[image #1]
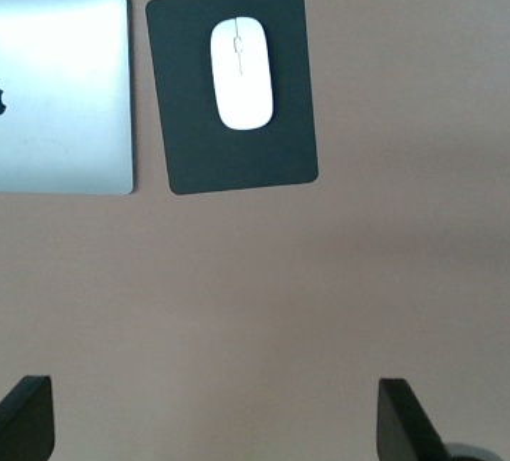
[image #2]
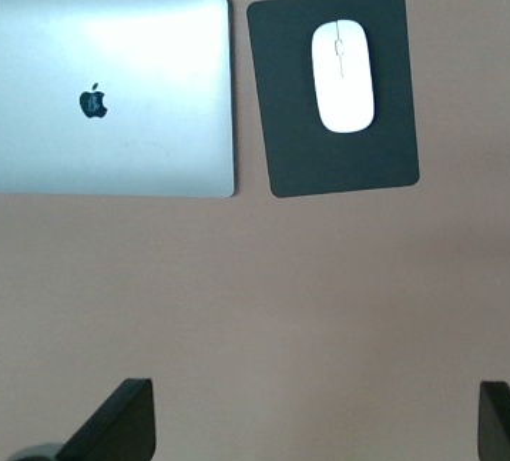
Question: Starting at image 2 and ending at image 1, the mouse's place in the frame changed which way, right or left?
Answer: Left

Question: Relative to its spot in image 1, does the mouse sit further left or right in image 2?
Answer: Right

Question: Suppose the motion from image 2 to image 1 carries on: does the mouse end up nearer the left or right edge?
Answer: Left

